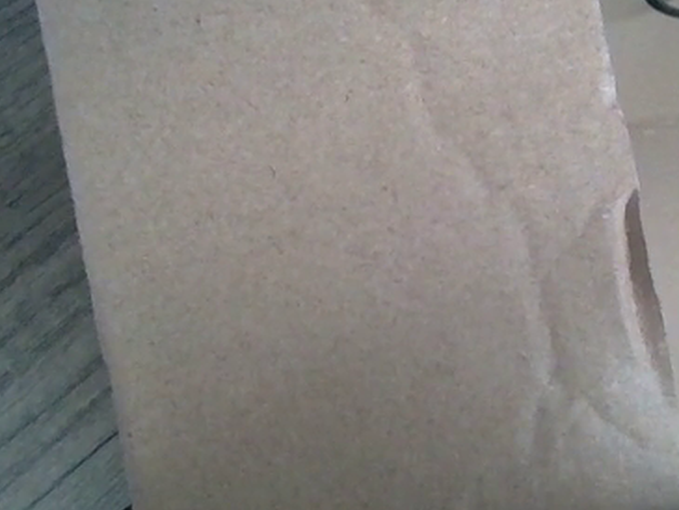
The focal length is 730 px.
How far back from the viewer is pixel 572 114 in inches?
3.07

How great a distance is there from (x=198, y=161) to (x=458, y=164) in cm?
2.8

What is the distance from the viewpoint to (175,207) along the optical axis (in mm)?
80

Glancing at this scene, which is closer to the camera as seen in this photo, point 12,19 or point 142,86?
point 142,86

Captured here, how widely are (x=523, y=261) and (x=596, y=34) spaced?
1.04 inches

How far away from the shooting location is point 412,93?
0.080 metres

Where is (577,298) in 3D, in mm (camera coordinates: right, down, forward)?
(26, 5, 77)

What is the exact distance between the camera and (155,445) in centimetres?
7.7

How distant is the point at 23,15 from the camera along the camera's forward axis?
10.04 inches

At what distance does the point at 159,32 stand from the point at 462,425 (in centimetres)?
5.4

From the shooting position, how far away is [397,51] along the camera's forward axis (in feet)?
0.263

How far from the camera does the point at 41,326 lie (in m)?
0.243

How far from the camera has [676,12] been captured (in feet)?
1.035

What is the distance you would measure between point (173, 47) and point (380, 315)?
37 mm

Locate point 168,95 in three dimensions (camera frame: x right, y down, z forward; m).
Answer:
(-0.018, -0.017, 0.081)

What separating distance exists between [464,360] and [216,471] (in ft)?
0.093

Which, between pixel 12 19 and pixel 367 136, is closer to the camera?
pixel 367 136

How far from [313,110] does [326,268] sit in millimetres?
17

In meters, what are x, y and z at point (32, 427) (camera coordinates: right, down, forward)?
(-0.095, 0.054, 0.238)

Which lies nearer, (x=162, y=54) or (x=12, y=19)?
(x=162, y=54)

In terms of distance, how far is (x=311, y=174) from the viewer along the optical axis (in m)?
0.080
